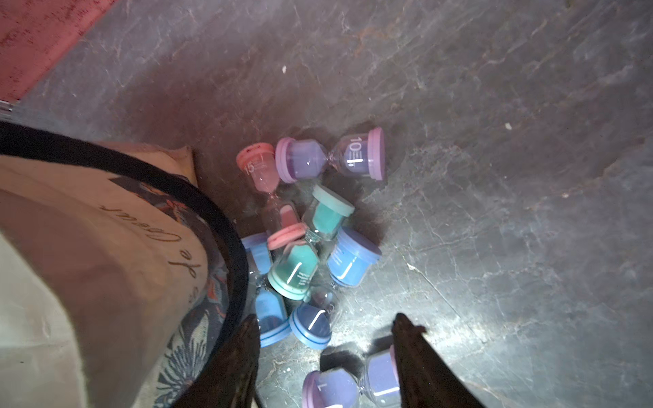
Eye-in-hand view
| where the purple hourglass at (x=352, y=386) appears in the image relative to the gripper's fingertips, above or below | Below |
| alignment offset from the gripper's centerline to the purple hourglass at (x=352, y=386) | Right: 26 millimetres and down: 145 millimetres |
